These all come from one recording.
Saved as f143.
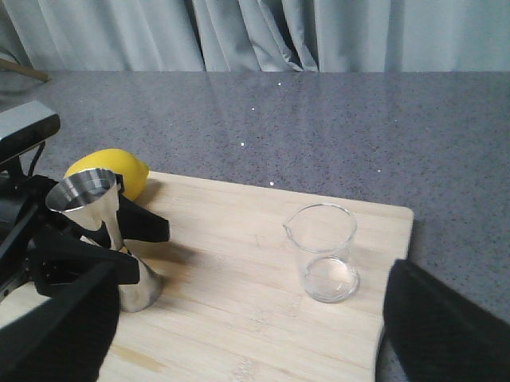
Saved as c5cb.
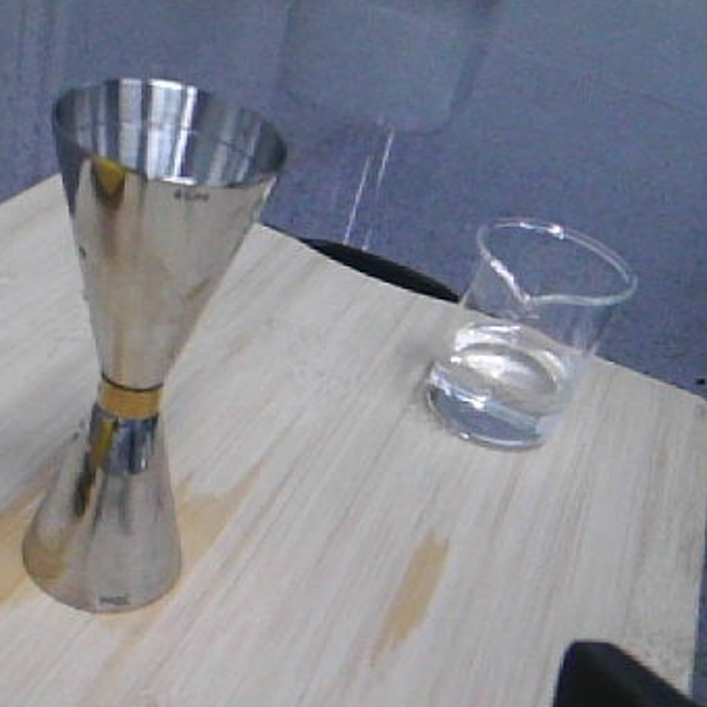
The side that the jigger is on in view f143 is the left.
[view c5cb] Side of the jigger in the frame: left.
